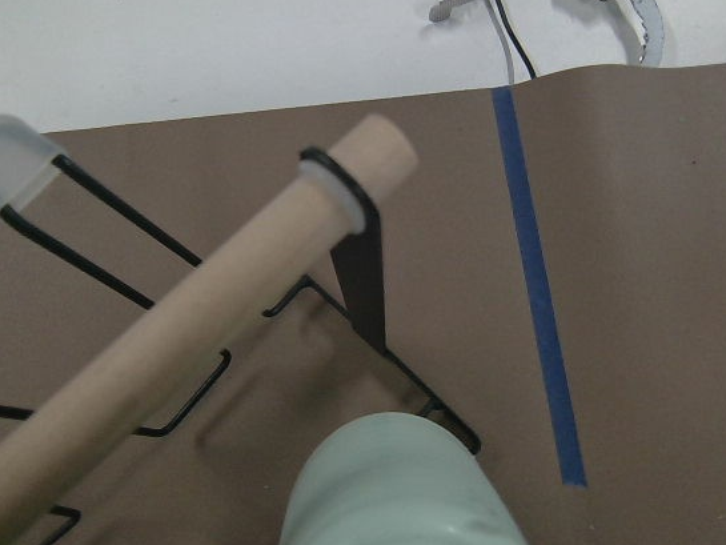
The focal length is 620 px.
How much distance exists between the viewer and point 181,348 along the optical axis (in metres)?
0.105

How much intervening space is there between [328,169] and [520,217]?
20.6 centimetres

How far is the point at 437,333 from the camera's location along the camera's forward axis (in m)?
0.284

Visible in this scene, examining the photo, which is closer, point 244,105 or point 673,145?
point 673,145

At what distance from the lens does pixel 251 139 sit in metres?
0.314

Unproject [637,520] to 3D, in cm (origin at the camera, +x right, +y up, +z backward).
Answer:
(11.5, -10.4, -26.0)

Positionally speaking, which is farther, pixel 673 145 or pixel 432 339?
pixel 673 145

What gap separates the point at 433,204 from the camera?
303mm

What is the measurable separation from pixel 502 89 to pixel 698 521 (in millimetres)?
219

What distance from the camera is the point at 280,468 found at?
267 millimetres

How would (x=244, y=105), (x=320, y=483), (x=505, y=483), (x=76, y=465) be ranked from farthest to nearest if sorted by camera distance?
(x=244, y=105)
(x=505, y=483)
(x=320, y=483)
(x=76, y=465)

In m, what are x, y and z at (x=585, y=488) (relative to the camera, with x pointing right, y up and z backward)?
(0.095, -0.092, -0.264)

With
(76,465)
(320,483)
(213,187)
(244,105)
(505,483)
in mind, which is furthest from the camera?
(244,105)

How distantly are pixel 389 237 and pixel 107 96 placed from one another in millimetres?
272

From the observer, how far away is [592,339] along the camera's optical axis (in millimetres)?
282

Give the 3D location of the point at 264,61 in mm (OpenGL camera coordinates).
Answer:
(-72, 154, -454)

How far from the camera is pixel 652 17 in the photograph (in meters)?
0.442

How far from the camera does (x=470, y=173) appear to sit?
12.08 inches

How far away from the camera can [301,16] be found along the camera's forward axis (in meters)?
0.464

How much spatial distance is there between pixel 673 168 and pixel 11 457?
0.305m

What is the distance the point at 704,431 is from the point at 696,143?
0.459ft

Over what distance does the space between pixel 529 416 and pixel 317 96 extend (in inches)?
10.90

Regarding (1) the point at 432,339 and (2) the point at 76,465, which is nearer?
(2) the point at 76,465
